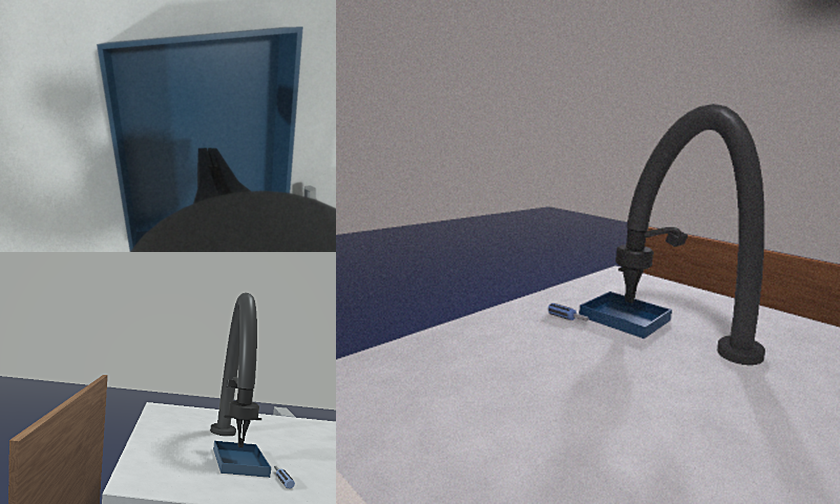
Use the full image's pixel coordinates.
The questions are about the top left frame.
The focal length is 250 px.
Check whether the distance from the camera to the spot at pixel (46, 33) exceeds 8.2 cm.
yes

If I'm looking through this camera, how far away is the tray at (199, 112)?
It's 20 cm away.

How far off is the spot at pixel (64, 65) from whoever took this picture?
Looks like 18 cm.

What is the depth value of the spot at pixel (17, 128)?
It's 20 cm away.

Is the spot at pixel (227, 112) nearer the camera than the spot at pixel (74, 251) is?
yes

Estimate how far the tray at (199, 112) lies from the spot at pixel (28, 8) in the physical scene.
Roughly 14 cm in a straight line.

